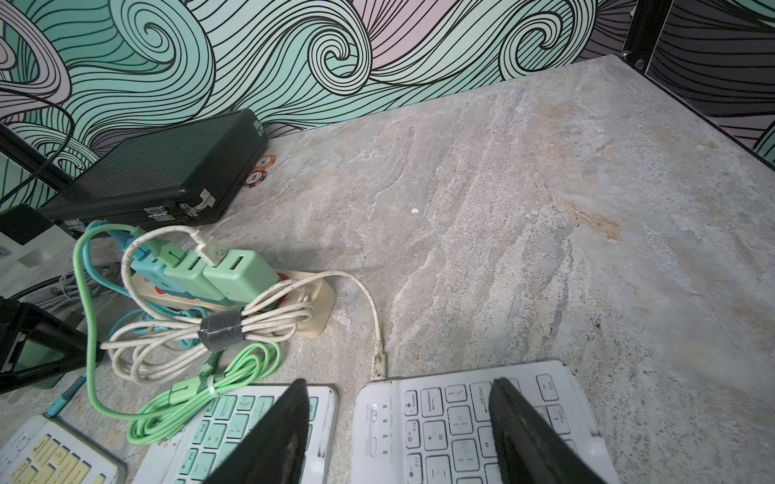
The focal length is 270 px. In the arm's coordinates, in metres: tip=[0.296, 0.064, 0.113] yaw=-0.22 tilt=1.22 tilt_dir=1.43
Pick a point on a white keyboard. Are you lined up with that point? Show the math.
White keyboard: pixel (460, 431)
Where the gripper would land if it went straight down: (433, 446)
Gap right in the picture ≈ 0.019 m
Gap up in the picture ≈ 0.007 m
Picture right, in the arm's axes = (cos(yaw), sin(yaw)) = (cos(-0.22), sin(-0.22)) = (0.976, -0.218)
Picture up, in the arm's axes = (-sin(yaw), cos(yaw)) = (0.218, 0.976)
Move = gap right * picture right + gap up * picture up = 0.019 * (0.976, -0.218) + 0.007 * (0.218, 0.976) = (0.020, 0.003) m
Goal = tip + move = (0.296, 0.064) + (0.020, 0.003) = (0.316, 0.067) m
Length of the move = sqrt(0.020^2 + 0.003^2) = 0.02022 m
Lined up (within 0.02 m)? 0.02022 >= 0.02, so no
